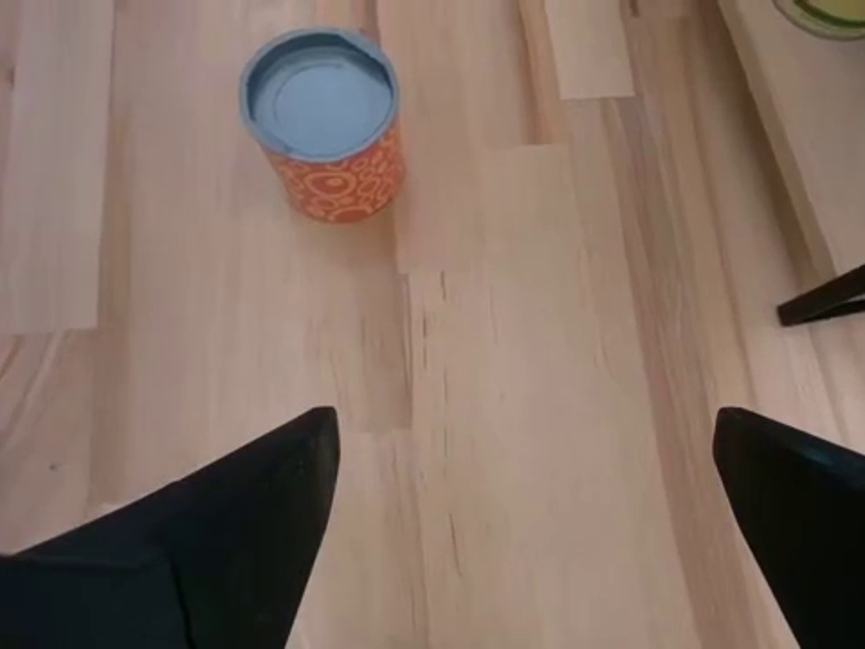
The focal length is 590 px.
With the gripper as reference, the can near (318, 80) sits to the left.
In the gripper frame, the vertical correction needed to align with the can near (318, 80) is 7 cm up.
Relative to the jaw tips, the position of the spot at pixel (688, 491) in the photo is lower.
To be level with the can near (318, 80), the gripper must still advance 17 cm.
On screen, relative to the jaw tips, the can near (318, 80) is higher.
